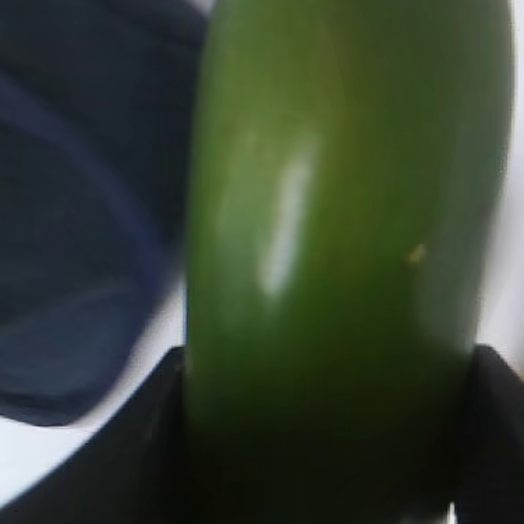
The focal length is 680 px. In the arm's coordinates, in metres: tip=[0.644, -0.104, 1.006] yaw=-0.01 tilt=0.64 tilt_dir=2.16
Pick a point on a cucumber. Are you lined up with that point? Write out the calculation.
Cucumber: at (344, 183)
Where the gripper would land if lowered vertically: (326, 384)
Offset right in the image ≈ 0.019 m
Offset up in the image ≈ 0.028 m
Image right, in the arm's axes = (cos(yaw), sin(yaw)) = (cos(-0.01), sin(-0.01)) = (1.000, -0.010)
Image up, in the arm's axes = (-sin(yaw), cos(yaw)) = (0.010, 1.000)
Move = offset right × image right + offset up × image up = 0.019 × (1.000, -0.010) + 0.028 × (0.010, 1.000) = (0.019, 0.028) m
New position = tip + move = (0.644, -0.104) + (0.019, 0.028) = (0.663, -0.076) m
Length of the move = √(0.019² + 0.028²) = 0.034 m
Lined up (within 0.02 m)? 0.034 ≥ 0.02, so no
